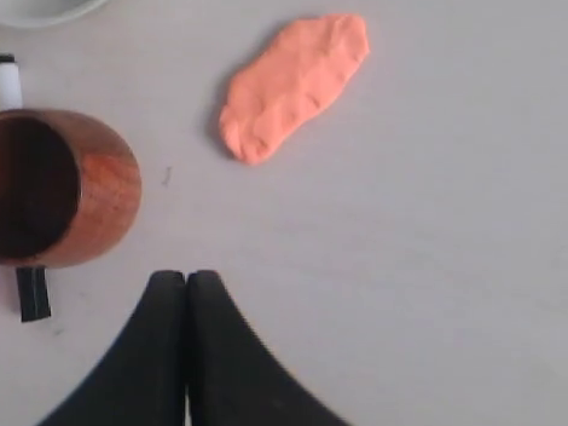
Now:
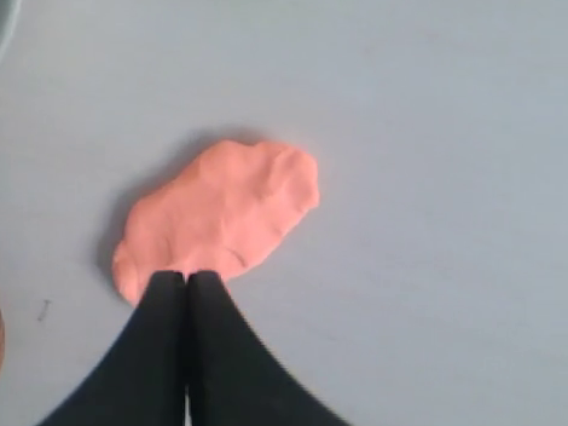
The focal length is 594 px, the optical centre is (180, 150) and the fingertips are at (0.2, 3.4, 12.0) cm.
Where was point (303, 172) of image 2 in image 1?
[356, 29]
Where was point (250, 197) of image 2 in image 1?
[319, 54]
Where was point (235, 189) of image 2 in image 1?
[307, 50]
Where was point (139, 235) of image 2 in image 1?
[238, 97]
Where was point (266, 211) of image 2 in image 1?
[331, 62]
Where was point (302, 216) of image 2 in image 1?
[359, 64]
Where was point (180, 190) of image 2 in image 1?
[266, 59]
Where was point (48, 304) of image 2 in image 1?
[170, 170]
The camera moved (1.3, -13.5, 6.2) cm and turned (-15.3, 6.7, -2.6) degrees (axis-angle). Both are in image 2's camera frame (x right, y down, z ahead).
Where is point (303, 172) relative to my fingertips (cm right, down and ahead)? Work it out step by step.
Same point in image 1: (356, 29)
Lens distortion: small
Corrected for the turn = (356, 29) rotated by (15.3, -6.7, 2.6) degrees = (304, -136)
Disparity in y = -136 - 172 = -308 px
Pixels from centre = -136 - 150 = -286 px
Depth = (focal length · move down - pixels from centre · move ahead) / disparity = (594 · (-13.5) - (-286) · 6.2) / (-308) = (-8019 - (-1773.2)) / (-308) = -6245.8 / (-308) = 20.3 cm
Right of the camera = (x - centre x) · depth / focal length = (303 - 180) · 20.3 / 594 = 4.2 cm
Down from the camera = (y - centre y) · depth / focal length = (172 - 150) · 20.3 / 594 = 0.8 cm
Offset = (right, down, depth) - fingertips = (4.2, 0.8, 20.3) - (0.2, 3.4, 12.0) = (4.0, -2.6, 8.3) cm
Is that point where the fingertips would close? no
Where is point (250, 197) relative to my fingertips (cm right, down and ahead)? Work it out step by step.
Same point in image 1: (319, 54)
Lens distortion: small
Corrected for the turn = (319, 54) rotated by (15.3, -6.7, 2.6) degrees = (263, -111)
Disparity in y = -111 - 197 = -308 px
Pixels from centre = -111 - 150 = -261 px
Depth = (focal length · move down - pixels from centre · move ahead) / disparity = (594 · (-13.5) - (-261) · 6.2) / (-308) = (-8019 - (-1618.2)) / (-308) = -6400.8 / (-308) = 20.8 cm
Right of the camera = (x - centre x) · depth / focal length = (250 - 180) · 20.8 / 594 = 2.5 cm
Down from the camera = (y - centre y) · depth / focal length = (197 - 150) · 20.8 / 594 = 1.6 cm
Offset = (right, down, depth) - fingertips = (2.5, 1.6, 20.8) - (0.2, 3.4, 12.0) = (2.3, -1.8, 8.8) cm
Is that point where the fingertips would close? no
